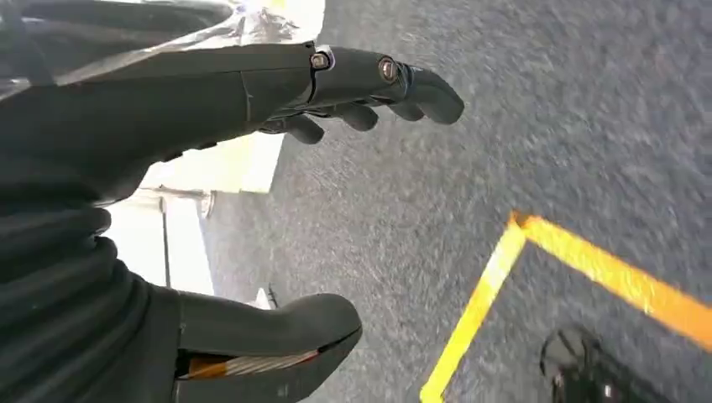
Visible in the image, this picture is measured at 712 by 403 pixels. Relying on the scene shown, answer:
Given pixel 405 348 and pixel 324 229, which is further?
pixel 324 229

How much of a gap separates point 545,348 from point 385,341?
1.414ft

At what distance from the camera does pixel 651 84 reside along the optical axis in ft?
1.605

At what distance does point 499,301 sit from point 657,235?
0.890 feet

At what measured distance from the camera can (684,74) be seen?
1.511 ft

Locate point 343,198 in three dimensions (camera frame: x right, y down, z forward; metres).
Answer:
(-0.058, -0.016, 1.143)

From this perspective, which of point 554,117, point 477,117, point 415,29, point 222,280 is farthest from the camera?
point 222,280

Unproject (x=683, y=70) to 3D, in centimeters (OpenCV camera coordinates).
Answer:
(41.8, -17.2, 46.2)

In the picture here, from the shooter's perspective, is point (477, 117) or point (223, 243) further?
point (223, 243)

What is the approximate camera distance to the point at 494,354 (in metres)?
0.664

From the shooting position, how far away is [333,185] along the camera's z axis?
1.205 meters

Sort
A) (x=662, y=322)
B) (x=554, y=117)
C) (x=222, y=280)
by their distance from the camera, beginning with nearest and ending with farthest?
(x=662, y=322)
(x=554, y=117)
(x=222, y=280)

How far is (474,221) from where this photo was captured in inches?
28.39

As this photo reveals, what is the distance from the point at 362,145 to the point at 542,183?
577mm

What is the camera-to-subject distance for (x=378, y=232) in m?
0.983

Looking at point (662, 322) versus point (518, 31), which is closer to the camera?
point (662, 322)

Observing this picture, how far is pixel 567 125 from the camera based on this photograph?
581 mm

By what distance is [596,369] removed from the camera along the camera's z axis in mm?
503

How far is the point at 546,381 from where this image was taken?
0.583 meters

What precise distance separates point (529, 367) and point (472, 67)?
0.586 meters

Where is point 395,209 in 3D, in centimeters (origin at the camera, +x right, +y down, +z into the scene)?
(8.7, 1.5, 93.0)

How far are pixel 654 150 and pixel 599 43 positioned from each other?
0.618 ft

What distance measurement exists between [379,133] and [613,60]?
1.908 feet
